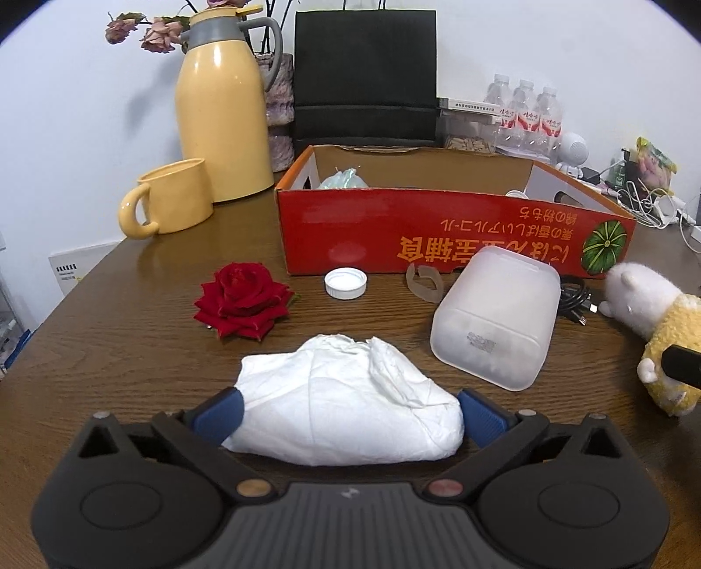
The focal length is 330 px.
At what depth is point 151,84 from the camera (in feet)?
1.66

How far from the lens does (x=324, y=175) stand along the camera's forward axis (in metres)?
0.41

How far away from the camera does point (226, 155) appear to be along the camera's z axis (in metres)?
0.39

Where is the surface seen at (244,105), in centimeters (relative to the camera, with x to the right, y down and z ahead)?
(-15.0, -29.5, 36.8)

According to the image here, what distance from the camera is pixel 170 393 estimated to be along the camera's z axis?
16.4 centimetres

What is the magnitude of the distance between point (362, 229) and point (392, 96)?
41.3cm

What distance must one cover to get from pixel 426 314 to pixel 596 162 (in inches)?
31.79

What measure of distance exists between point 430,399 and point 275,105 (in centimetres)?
56.7

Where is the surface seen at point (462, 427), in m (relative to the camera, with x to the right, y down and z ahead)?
(0.045, 0.046, 0.123)

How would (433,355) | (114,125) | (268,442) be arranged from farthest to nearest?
(114,125) → (433,355) → (268,442)

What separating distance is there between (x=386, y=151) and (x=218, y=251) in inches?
9.92

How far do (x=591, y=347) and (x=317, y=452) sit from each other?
0.20 meters

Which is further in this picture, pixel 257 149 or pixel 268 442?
pixel 257 149

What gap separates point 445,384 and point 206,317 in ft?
0.49

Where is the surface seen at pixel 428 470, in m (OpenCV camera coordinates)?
(0.033, 0.067, 0.127)

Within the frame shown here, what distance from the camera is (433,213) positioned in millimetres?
219

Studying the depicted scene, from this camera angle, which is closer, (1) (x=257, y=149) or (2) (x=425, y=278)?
(2) (x=425, y=278)

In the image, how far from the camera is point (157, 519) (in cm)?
4.3

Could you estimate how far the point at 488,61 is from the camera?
491 mm

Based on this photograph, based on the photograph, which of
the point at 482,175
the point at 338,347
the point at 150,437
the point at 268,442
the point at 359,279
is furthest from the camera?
the point at 482,175

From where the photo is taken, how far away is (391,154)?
0.40 m

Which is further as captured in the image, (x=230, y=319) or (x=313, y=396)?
(x=230, y=319)

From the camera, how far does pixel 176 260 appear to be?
29.5 centimetres
